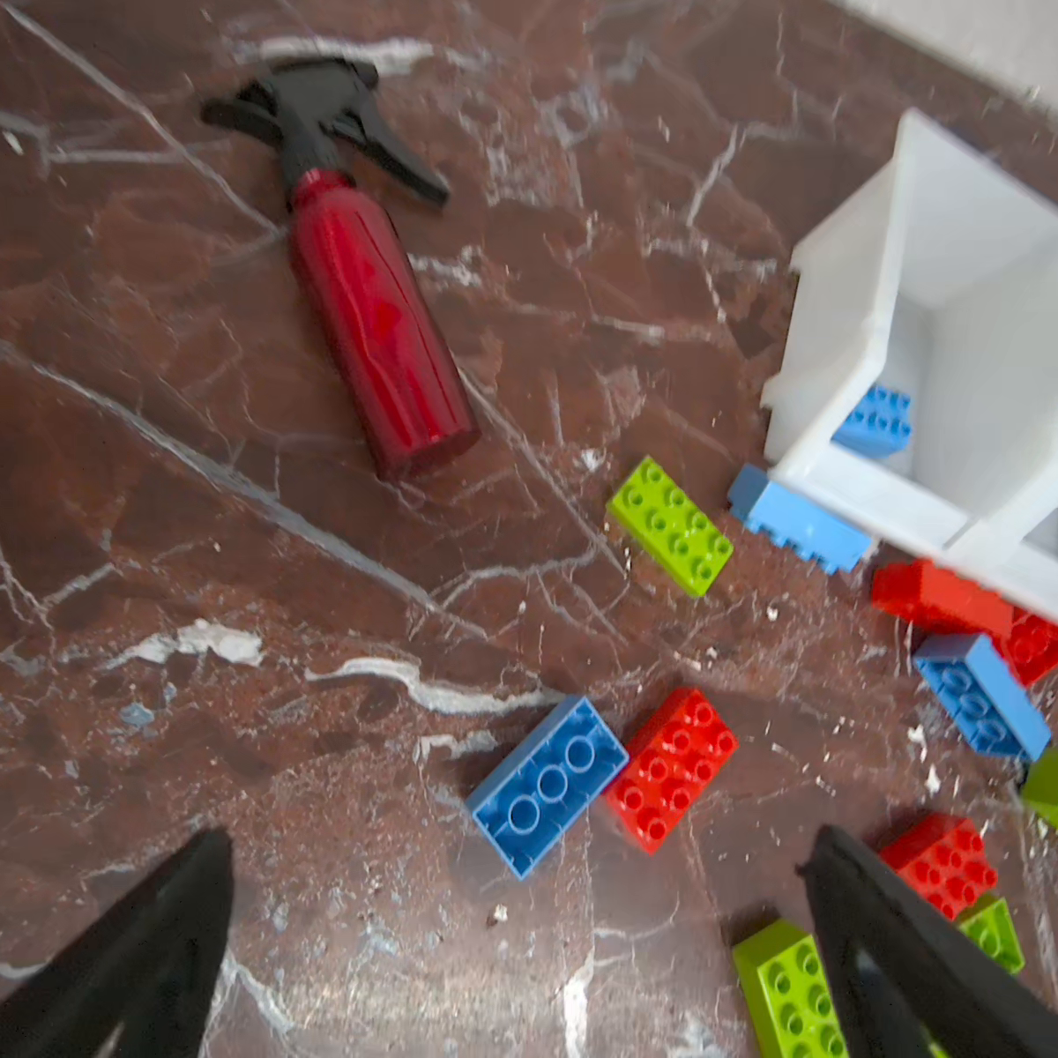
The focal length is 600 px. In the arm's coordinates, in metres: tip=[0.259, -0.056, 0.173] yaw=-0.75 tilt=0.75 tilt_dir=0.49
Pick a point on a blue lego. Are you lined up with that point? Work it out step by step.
Blue lego: at (565, 762)
Spot straight below the gripper: (398, 750)
Offset right in the picture ≈ 0.067 m
Offset up in the picture ≈ -0.004 m
Picture right, in the arm's axes = (cos(yaw), sin(yaw)) = (cos(-0.75), sin(-0.75)) = (0.732, -0.682)
Picture up, in the arm's axes = (-sin(yaw), cos(yaw)) = (0.682, 0.732)
Move = offset right × picture right + offset up × picture up = 0.067 × (0.732, -0.682) + (-0.004) × (0.682, 0.732) = (0.046, -0.049) m
New position = tip + move = (0.259, -0.056) + (0.046, -0.049) = (0.305, -0.105) m
Length of the move = √(0.046² + (-0.049)²) = 0.067 m
Lined up (within 0.02 m)? 0.067 ≥ 0.02, so no
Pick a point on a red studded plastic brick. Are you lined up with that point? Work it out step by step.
Red studded plastic brick: at (683, 743)
Spot straight below the gripper: (398, 750)
Offset right in the picture ≈ 0.124 m
Offset up in the picture ≈ 0.001 m
Picture right, in the arm's axes = (cos(yaw), sin(yaw)) = (cos(-0.75), sin(-0.75)) = (0.732, -0.682)
Picture up, in the arm's axes = (-sin(yaw), cos(yaw)) = (0.682, 0.732)
Move = offset right × picture right + offset up × picture up = 0.124 × (0.732, -0.682) + 0.001 × (0.682, 0.732) = (0.091, -0.084) m
New position = tip + move = (0.259, -0.056) + (0.091, -0.084) = (0.350, -0.140) m
Length of the move = √(0.091² + (-0.084)²) = 0.124 m
Lined up (within 0.02 m)? 0.124 ≥ 0.02, so no
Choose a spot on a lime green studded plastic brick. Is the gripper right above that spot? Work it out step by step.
Lime green studded plastic brick: at (654, 509)
Spot straight below the gripper: (398, 750)
Offset right in the picture ≈ 0.120 m
Offset up in the picture ≈ 0.103 m
Picture right, in the arm's axes = (cos(yaw), sin(yaw)) = (cos(-0.75), sin(-0.75)) = (0.732, -0.682)
Picture up, in the arm's axes = (-sin(yaw), cos(yaw)) = (0.682, 0.732)
Move = offset right × picture right + offset up × picture up = 0.120 × (0.732, -0.682) + 0.103 × (0.682, 0.732) = (0.158, -0.006) m
New position = tip + move = (0.259, -0.056) + (0.158, -0.006) = (0.417, -0.062) m
Length of the move = √(0.158² + (-0.006)²) = 0.158 m
Lined up (within 0.02 m)? 0.158 ≥ 0.02, so no
